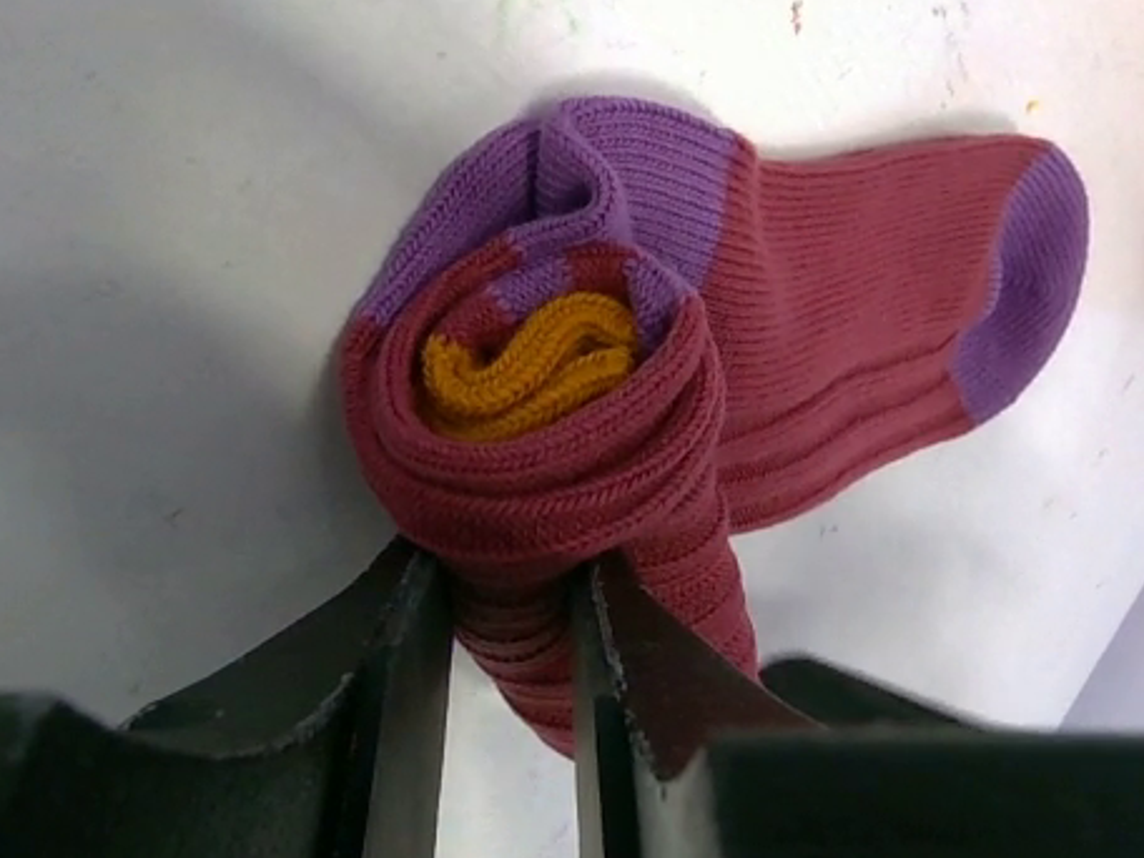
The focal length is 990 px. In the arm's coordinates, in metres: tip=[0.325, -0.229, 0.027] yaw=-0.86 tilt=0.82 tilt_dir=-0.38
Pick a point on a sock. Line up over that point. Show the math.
Sock: pixel (849, 309)
Where the gripper would land: (438, 482)
Error right in the picture ≈ 0.094 m
Error up in the picture ≈ 0.007 m
Picture right, in the arm's axes = (cos(yaw), sin(yaw)) = (cos(-0.86), sin(-0.86)) = (0.652, -0.758)
Picture up, in the arm's axes = (-sin(yaw), cos(yaw)) = (0.758, 0.652)
Move = error right × picture right + error up × picture up = 0.094 × (0.652, -0.758) + 0.007 × (0.758, 0.652) = (0.067, -0.067) m
New position = tip + move = (0.325, -0.229) + (0.067, -0.067) = (0.392, -0.296) m
Length of the move = √(0.067² + (-0.067)²) = 0.095 m
Lined up before the move (within 0.02 m)? 0.095 ≥ 0.02, so no
